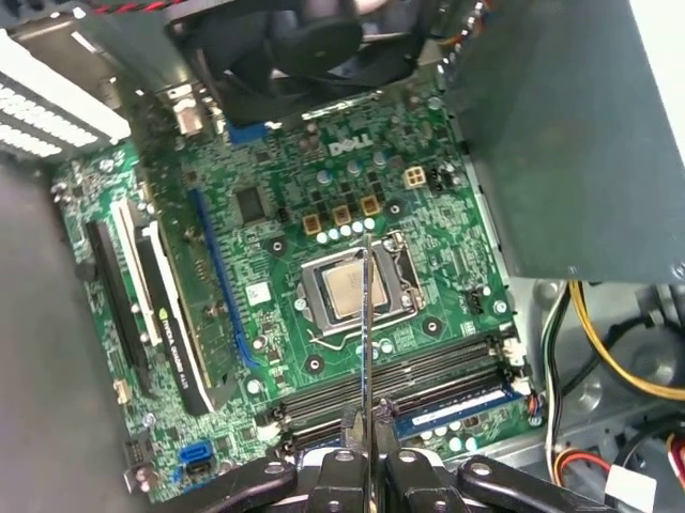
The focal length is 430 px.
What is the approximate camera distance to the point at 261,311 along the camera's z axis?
25.8cm

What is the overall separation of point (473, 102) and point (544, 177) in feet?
0.238

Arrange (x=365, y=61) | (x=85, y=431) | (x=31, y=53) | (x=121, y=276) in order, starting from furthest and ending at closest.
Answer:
(x=121, y=276) → (x=85, y=431) → (x=365, y=61) → (x=31, y=53)

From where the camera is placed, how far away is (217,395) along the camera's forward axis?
0.200 metres

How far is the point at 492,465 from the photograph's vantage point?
0.103 meters

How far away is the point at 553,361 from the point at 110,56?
0.283 m

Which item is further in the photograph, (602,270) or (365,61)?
(365,61)

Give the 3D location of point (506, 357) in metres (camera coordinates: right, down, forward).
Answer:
(0.098, 0.057, 0.251)

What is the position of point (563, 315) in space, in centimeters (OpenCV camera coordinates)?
(13.1, 3.2, 24.9)

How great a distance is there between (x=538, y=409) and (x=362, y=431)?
0.539ft

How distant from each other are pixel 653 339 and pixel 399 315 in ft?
0.556

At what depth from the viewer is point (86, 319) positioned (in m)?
0.252

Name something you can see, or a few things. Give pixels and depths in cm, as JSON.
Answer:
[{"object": "expansion card", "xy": [162, 310], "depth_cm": 18.6}, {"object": "cooling fan", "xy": [290, 44], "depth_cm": 15.3}, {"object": "grey metal box", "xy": [577, 139], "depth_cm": 16.4}, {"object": "processor socket", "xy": [349, 290], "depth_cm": 25.3}]

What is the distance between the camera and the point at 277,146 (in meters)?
0.260

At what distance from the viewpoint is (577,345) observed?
0.271 m

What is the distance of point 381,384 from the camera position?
10.02 inches

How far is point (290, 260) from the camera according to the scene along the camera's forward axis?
10.19 inches
